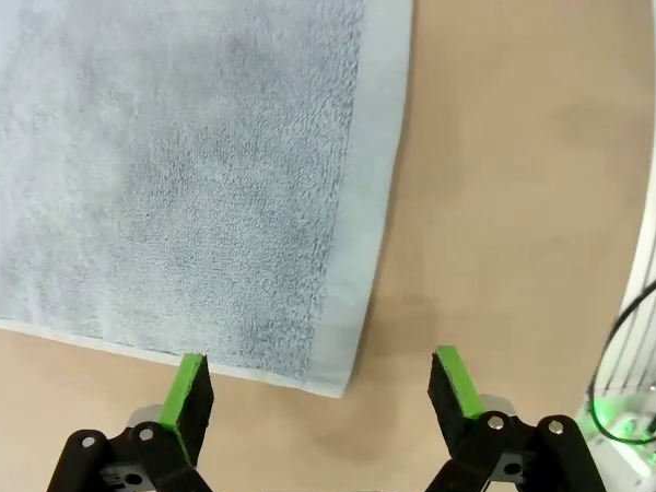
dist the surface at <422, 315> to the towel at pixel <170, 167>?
They're about 121 mm apart.
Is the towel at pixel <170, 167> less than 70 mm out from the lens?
No.
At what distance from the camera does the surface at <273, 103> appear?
141 mm from the camera.
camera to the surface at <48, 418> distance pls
Depth: 186 mm.
